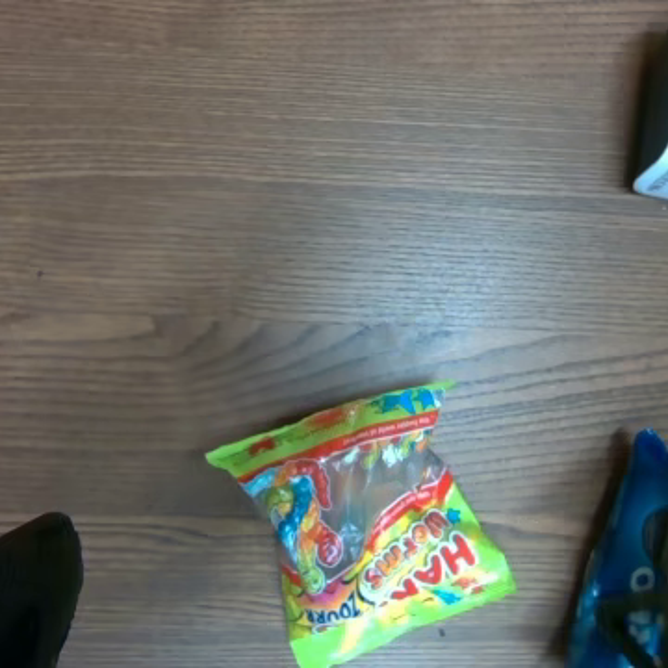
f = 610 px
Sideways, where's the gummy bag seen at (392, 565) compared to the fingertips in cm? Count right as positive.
0.2

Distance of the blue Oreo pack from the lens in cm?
37.0

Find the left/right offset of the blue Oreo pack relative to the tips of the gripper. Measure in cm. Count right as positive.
15.0

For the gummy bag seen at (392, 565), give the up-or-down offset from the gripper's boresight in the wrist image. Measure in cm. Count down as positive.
20.0

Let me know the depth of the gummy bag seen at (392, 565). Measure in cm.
34.9

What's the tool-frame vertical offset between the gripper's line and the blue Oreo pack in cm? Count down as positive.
21.3

